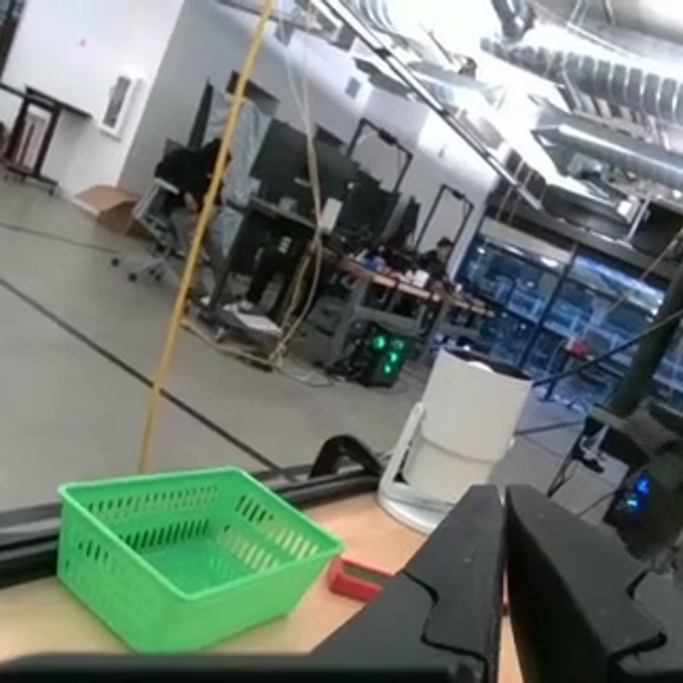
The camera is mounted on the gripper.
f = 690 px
Query: how far is the green bin at (191, 557) off the gripper centerline, left or right?
Result: left: 17.8 centimetres
Query: How much does the wrist need to advance for the fingertips to be even with the green bin at (191, 557)?
Result: roughly 30.5 centimetres
